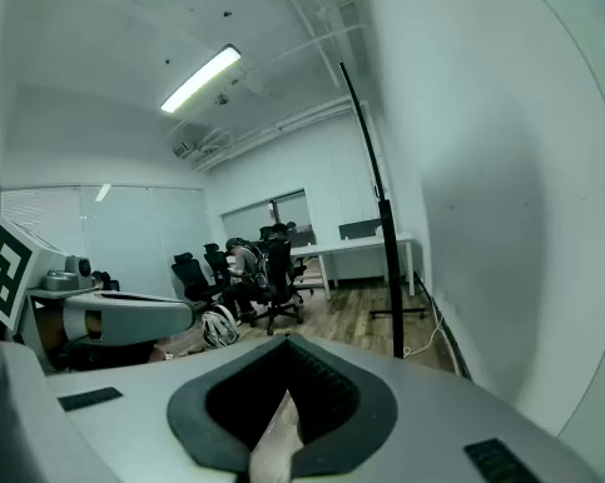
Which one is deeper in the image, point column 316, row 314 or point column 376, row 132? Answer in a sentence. It would be point column 376, row 132.
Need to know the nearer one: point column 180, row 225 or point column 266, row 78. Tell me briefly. Looks like point column 266, row 78.
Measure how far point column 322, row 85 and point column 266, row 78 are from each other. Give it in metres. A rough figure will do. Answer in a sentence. My estimate is 1.0 meters.
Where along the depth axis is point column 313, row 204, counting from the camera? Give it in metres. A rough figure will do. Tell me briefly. About 3.2 meters.
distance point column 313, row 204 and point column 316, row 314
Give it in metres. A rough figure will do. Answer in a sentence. My estimate is 1.8 meters.
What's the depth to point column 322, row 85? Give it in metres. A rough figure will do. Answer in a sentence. I'd estimate 2.8 meters.
